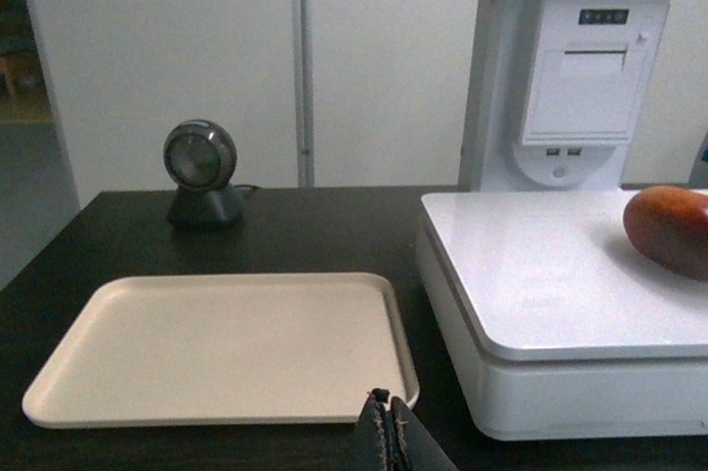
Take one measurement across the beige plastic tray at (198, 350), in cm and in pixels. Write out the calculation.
Actual span: about 30.2 cm
Edge pixels: (53, 353), (407, 346)
Span in the image = sqrt((407 - 53)^2 + (353 - 346)^2) = 354 px
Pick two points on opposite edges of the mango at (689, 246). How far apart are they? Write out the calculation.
Actual span: about 6.1 cm
Edge pixels: (680, 274), (706, 195)
Span in the image = sqrt((706 - 680)^2 + (274 - 195)^2) = 83 px
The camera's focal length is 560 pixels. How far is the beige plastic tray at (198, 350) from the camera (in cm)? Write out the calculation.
Depth = focal length * actual span / span in the image = 560 * 30.2 / 354 = 47.8 cm
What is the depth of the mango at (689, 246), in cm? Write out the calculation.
Depth = focal length * actual span / span in the image = 560 * 6.1 / 83 = 41.2 cm
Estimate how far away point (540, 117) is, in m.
0.576
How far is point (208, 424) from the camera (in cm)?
40.8
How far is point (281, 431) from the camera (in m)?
0.402
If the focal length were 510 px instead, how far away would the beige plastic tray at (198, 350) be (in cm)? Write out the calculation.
Depth = focal length * actual span / span in the image = 510 * 30.2 / 354 = 43.5 cm
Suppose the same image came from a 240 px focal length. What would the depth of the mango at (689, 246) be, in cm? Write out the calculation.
Depth = focal length * actual span / span in the image = 240 * 6.1 / 83 = 17.6 cm
